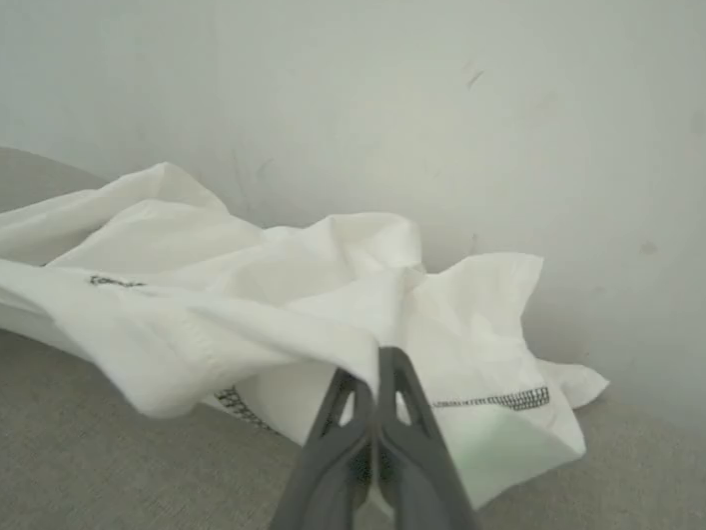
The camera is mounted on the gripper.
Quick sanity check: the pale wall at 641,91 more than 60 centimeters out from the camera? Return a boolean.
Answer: False
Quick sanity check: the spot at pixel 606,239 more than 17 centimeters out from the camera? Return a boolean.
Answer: True
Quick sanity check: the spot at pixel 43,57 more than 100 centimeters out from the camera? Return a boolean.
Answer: False
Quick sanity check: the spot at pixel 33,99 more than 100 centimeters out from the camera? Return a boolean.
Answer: False
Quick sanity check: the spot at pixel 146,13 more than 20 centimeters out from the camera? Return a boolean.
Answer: True
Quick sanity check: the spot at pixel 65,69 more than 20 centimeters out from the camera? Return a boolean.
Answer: True
